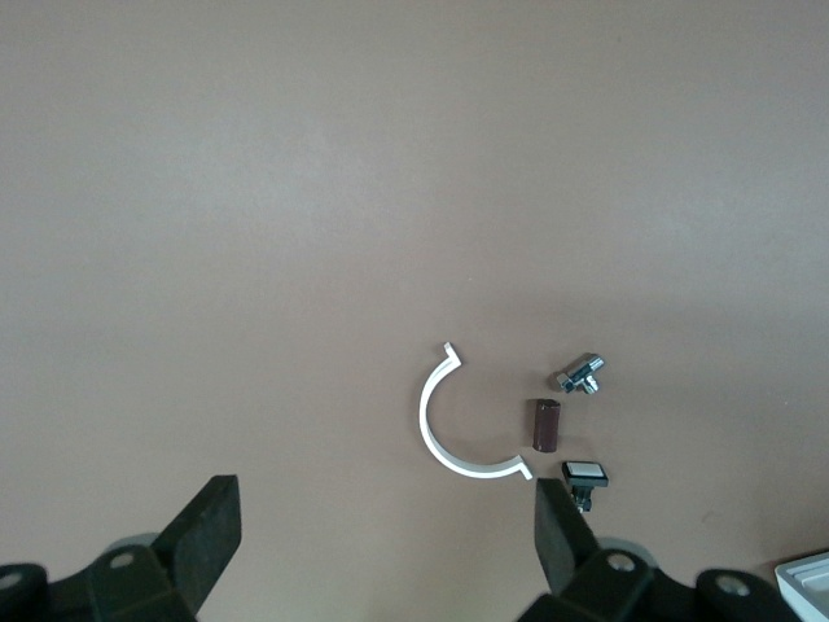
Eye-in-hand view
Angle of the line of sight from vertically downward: 9°
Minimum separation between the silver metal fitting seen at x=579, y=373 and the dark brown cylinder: 16 mm
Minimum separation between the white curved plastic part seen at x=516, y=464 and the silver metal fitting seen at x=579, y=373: 94 mm
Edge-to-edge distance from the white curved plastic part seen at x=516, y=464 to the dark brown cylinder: 24 mm
